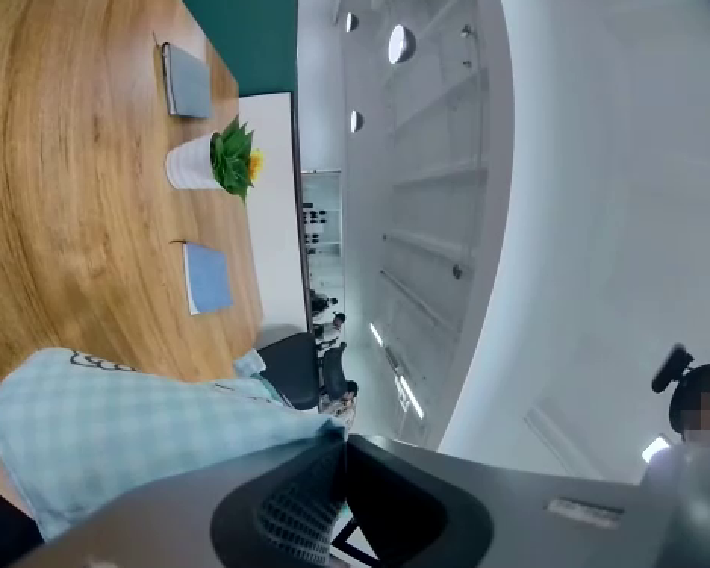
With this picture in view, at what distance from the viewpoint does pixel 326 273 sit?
241.48 inches

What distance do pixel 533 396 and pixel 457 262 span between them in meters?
2.017

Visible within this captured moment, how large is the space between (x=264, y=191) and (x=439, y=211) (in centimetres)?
340.4

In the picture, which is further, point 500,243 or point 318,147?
point 318,147

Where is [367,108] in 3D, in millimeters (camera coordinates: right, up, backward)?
(289, 3969, -4604)

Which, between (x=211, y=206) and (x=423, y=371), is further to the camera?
(x=423, y=371)

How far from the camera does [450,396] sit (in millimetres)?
1880

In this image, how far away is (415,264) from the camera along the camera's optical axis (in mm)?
4498

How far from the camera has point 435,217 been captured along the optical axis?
379.9 centimetres

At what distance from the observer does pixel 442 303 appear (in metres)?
3.630

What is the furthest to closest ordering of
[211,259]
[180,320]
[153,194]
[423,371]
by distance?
[423,371]
[211,259]
[180,320]
[153,194]

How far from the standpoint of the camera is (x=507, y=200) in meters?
1.230

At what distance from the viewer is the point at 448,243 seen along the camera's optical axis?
3.452 m

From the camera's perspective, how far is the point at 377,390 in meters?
5.409

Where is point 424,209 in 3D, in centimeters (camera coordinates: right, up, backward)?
(127.2, 138.3, -410.4)

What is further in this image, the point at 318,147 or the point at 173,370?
the point at 318,147

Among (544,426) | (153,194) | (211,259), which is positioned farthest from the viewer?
(544,426)

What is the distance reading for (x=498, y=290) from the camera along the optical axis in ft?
4.710

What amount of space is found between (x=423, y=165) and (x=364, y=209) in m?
1.855

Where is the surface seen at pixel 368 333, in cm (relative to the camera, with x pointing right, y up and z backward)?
(41.1, -147.9, -664.3)

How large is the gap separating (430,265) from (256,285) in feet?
11.501

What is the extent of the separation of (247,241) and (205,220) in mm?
374

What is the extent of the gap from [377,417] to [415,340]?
86.36 inches
